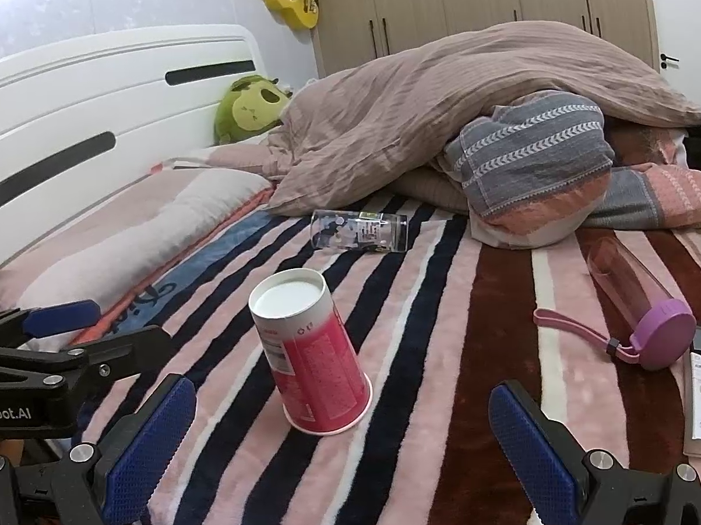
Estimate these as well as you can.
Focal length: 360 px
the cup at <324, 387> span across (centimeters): 6.1
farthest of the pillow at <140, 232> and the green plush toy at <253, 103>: green plush toy
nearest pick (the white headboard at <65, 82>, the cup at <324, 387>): cup
